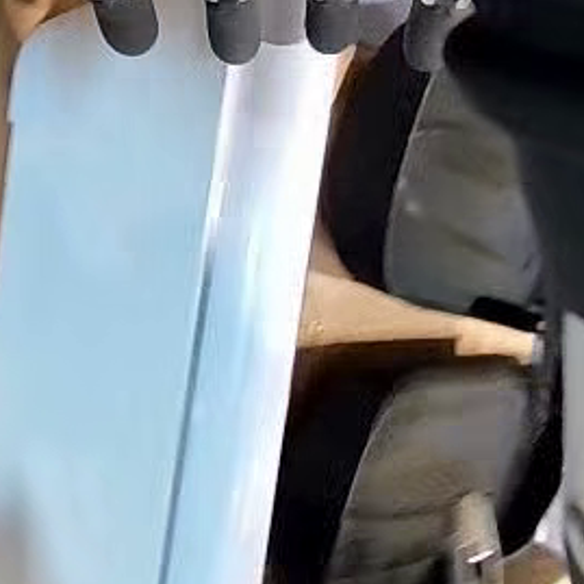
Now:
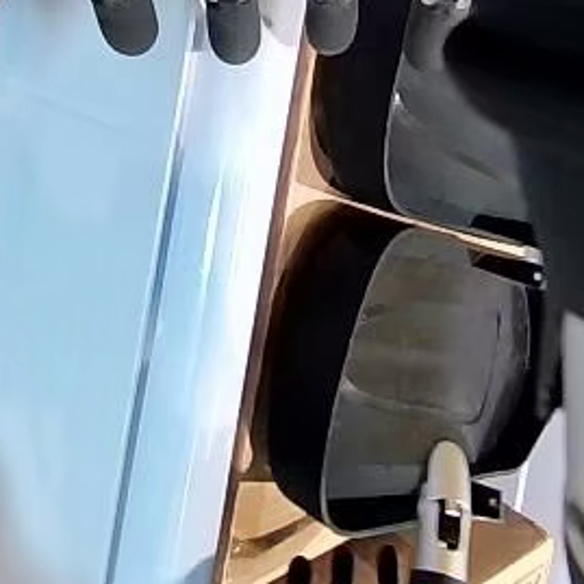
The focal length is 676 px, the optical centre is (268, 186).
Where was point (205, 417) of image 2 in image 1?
[242, 489]
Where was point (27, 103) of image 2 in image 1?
[52, 154]
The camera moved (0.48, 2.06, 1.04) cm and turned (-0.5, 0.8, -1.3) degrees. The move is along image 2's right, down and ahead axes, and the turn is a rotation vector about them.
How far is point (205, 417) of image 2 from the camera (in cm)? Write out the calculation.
In image 1: (242, 489)
Lens distortion: small
With the camera's turn undone = (242, 489) rotated by (0.5, -0.8, 1.3) degrees = (226, 481)
Shift in y = 481 - 417 = 64 px
Pixels from centre = 481 - 186 = 295 px
Depth = (focal length × move down - pixels from centre × move ahead) / shift = (676 × 2.06 - 295 × 1.04) / 64 = (1392.56 - 306.8) / 64 = 1085.76 / 64 = 17.0 cm
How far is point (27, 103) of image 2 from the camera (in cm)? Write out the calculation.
In image 1: (52, 154)
Lens distortion: small
With the camera's turn undone = (52, 154) rotated by (0.5, -0.8, 1.3) degrees = (42, 143)
Shift in y = 143 - 103 = 40 px
Pixels from centre = 143 - 186 = -43 px
Depth = (focal length × move down - pixels from centre × move ahead) / shift = (676 × 2.06 - (-43) × 1.04) / 40 = (1392.56 - (-44.72)) / 40 = 1437.28 / 40 = 35.9 cm
